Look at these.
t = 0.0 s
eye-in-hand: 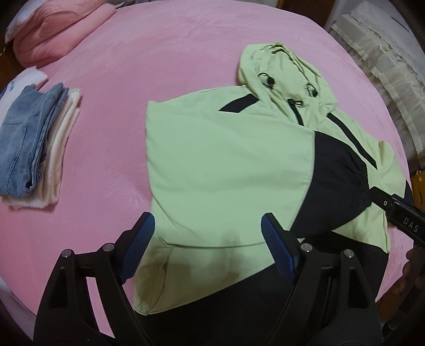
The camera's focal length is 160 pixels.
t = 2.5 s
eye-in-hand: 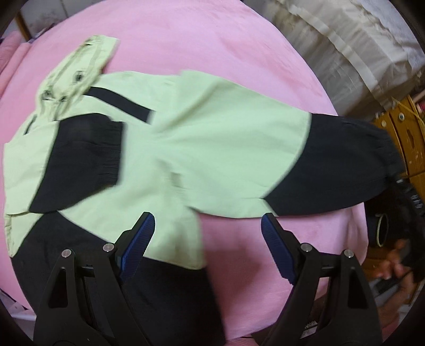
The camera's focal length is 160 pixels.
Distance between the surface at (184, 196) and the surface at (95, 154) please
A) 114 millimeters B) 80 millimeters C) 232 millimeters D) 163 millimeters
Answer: D) 163 millimeters
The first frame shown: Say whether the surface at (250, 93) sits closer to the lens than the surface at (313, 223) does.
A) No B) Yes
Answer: A) No
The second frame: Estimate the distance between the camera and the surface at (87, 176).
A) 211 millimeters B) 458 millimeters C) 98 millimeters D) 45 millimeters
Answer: A) 211 millimeters
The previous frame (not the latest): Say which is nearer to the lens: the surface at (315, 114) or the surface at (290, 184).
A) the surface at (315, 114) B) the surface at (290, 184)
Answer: B) the surface at (290, 184)
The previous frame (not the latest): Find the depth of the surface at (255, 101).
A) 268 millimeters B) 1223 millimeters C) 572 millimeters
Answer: A) 268 millimeters
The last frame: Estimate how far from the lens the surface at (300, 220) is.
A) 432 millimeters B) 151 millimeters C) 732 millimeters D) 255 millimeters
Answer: D) 255 millimeters
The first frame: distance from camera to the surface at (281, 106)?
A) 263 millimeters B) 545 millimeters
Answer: A) 263 millimeters
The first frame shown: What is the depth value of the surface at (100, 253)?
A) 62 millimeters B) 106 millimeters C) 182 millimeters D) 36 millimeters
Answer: A) 62 millimeters
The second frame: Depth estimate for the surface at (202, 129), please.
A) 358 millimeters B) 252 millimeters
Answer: B) 252 millimeters
